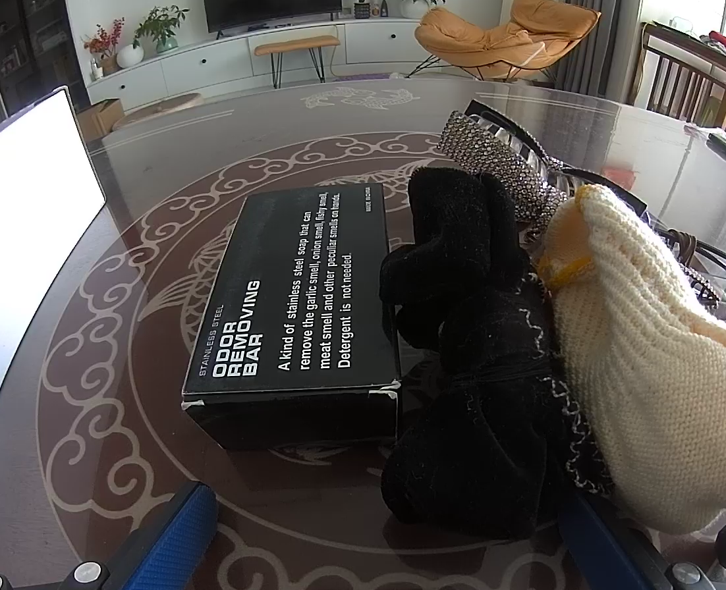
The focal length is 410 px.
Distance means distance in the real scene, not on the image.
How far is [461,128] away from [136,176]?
0.276 meters

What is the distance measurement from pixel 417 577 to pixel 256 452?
6.3 cm

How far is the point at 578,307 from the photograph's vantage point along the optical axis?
0.105 metres

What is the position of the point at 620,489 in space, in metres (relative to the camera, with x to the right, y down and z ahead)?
(0.065, 0.046, 0.078)

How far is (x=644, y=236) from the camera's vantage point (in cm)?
9.2

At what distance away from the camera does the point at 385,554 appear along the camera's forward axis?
9.5 cm

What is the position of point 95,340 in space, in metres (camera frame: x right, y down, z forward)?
(-0.127, 0.015, 0.162)

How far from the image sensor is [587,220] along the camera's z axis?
100 millimetres

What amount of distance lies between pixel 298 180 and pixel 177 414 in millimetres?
165

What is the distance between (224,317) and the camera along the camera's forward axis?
0.116 m

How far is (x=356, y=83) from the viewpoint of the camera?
0.430 m

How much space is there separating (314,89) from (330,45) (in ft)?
7.009

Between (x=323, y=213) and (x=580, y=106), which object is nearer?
(x=323, y=213)

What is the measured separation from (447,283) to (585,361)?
4.2cm

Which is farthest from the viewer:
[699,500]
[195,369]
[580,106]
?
[580,106]

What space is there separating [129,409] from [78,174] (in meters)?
0.196

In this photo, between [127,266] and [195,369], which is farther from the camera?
[127,266]

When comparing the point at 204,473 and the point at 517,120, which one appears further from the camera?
the point at 517,120

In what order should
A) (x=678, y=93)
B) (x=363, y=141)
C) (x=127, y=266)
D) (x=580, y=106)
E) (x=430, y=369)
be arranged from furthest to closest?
(x=678, y=93) → (x=580, y=106) → (x=363, y=141) → (x=127, y=266) → (x=430, y=369)

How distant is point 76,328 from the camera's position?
170 millimetres

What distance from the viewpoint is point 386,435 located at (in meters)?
0.113

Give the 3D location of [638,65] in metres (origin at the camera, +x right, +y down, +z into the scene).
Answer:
(1.514, -1.431, 1.677)

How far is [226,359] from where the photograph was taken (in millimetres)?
105
